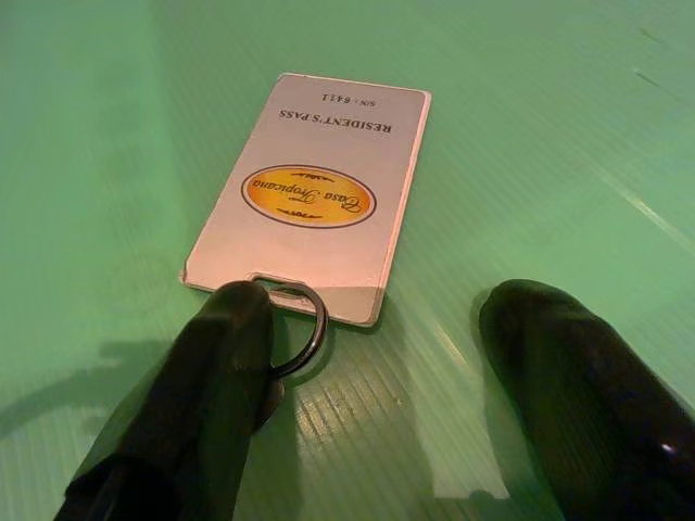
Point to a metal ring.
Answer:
(321, 321)

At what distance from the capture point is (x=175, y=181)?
0.138 m

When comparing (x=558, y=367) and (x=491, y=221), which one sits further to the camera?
(x=491, y=221)

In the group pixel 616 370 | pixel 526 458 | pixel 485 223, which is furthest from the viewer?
pixel 485 223

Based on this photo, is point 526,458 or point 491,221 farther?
point 491,221

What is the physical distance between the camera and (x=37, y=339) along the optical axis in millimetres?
117

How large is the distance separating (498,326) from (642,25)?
0.127 m

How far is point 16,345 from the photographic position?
0.384 feet

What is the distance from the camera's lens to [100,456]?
61 mm

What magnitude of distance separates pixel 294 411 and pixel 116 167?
0.102m

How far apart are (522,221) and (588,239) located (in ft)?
0.055

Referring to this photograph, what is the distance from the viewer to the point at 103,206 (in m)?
0.137

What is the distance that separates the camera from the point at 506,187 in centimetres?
12.5

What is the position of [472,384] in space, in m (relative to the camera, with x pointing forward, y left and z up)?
(0.099, -0.027, -0.027)

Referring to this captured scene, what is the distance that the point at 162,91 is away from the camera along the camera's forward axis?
0.524 feet

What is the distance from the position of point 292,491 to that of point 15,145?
153mm

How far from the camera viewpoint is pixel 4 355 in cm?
11.6

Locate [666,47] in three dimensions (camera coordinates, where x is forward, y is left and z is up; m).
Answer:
(0.144, -0.104, 0.071)
